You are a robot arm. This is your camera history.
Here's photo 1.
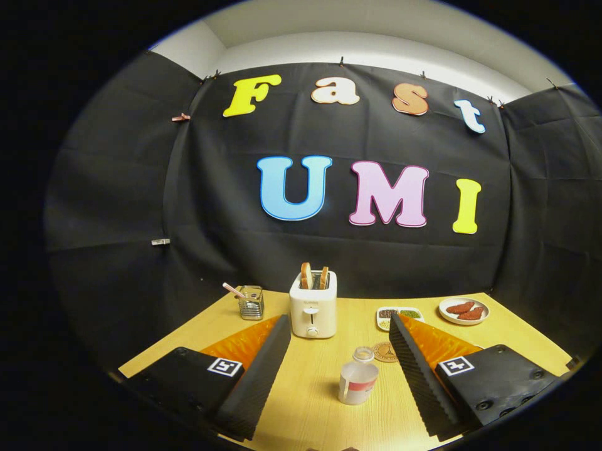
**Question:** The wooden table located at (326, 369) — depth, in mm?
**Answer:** Maybe 346 mm.

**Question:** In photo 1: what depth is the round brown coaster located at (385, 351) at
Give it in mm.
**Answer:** Roughly 380 mm from the viewpoint.

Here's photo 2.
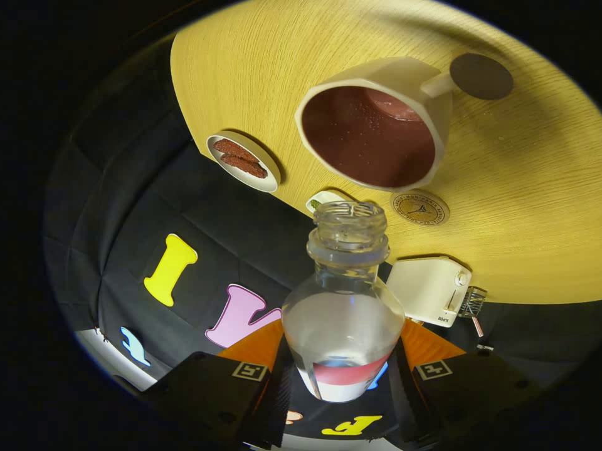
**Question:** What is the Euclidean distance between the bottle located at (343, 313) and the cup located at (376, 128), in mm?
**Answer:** Just about 158 mm.

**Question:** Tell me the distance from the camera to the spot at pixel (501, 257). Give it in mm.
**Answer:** The spot at pixel (501, 257) sits about 232 mm away.

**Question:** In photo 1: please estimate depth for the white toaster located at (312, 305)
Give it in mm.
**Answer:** That's 457 mm.

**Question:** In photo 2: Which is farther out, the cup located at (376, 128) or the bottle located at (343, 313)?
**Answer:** The cup, by depth.

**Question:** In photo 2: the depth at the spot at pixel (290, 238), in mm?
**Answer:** That's 694 mm.

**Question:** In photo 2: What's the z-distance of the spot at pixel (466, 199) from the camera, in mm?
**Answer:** 196 mm or so.

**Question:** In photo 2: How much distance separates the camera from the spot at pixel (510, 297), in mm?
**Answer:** Close to 338 mm.

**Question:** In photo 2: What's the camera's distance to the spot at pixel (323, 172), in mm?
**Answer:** About 346 mm from the camera.

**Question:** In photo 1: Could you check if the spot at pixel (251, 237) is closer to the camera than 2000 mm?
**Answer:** yes

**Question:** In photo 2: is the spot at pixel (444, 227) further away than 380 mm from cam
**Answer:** no

